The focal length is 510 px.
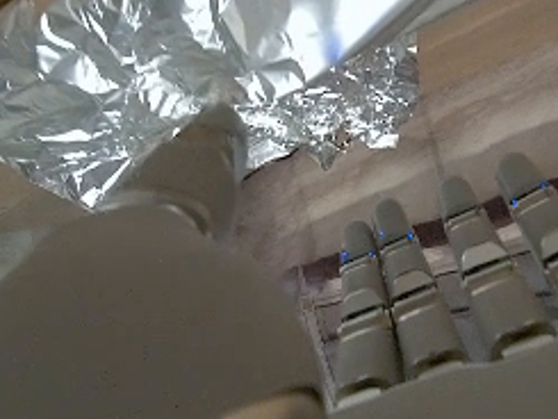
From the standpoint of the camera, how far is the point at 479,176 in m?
0.598

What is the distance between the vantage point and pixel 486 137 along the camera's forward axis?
59.1 centimetres

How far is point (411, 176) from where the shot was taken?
26.47 inches

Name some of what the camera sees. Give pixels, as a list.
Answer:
- foil (231, 17)

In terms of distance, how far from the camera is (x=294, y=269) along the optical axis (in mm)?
856

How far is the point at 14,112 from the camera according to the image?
0.277 m

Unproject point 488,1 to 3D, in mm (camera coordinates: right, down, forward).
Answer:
(160, -144, 372)

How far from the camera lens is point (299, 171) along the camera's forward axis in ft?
2.706

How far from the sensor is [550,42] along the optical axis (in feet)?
1.740

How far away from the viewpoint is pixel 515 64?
1.835ft

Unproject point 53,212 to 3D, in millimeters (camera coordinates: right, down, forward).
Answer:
(-336, 8, 835)
